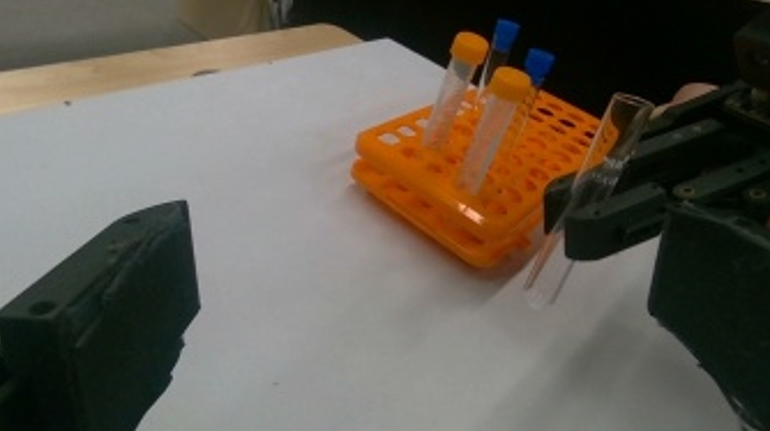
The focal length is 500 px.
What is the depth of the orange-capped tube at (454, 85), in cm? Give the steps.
Real size ≈ 7.9 cm
Endpoints: (430, 146), (475, 34)
Size in the image = √((475 - 430)² + (146 - 34)²) = 121 px
Distance = focal length · real size / size in the image = 500 · 7.9 / 121 = 32.6 cm
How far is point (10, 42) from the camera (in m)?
1.646
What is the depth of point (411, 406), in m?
0.249
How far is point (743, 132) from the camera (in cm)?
21.4
